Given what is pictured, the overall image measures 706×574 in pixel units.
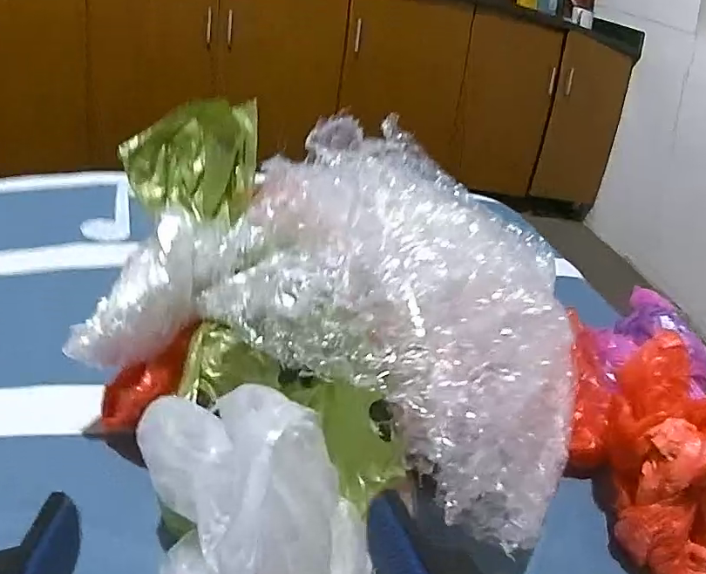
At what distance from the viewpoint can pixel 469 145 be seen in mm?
1815

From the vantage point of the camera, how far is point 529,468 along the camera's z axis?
16.3cm

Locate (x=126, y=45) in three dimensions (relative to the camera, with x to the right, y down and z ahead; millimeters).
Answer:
(-595, -716, 1327)

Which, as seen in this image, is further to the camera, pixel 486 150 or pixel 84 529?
pixel 486 150

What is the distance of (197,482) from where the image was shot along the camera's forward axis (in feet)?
0.33

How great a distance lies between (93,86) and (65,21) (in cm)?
22.3

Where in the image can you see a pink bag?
(657,324)

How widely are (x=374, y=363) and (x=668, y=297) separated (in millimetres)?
1954

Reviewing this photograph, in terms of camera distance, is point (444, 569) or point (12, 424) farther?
point (12, 424)

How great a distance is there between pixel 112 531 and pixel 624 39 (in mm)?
2309

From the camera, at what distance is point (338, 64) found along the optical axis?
154.4 centimetres

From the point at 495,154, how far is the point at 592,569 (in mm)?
1826

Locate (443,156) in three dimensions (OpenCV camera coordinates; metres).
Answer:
(0.324, -0.452, 1.813)

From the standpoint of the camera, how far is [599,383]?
252mm

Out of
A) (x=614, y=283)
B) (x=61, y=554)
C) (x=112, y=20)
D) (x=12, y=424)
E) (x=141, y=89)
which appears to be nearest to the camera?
(x=61, y=554)

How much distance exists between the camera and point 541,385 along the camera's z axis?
174 millimetres

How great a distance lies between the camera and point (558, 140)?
187.9cm

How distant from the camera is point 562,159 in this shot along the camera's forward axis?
6.340 feet

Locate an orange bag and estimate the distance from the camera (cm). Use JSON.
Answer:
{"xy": [657, 464], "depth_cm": 17.9}

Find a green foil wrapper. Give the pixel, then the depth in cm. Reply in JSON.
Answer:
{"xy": [195, 159], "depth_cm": 23.0}
